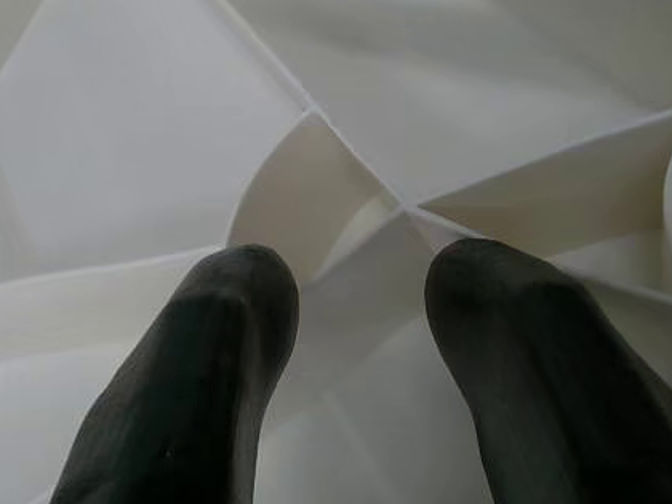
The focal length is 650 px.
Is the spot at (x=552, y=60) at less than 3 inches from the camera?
No
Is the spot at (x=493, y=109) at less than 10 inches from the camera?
Yes
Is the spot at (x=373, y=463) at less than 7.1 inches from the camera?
Yes
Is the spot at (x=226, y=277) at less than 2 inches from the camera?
No
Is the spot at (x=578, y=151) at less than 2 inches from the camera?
No
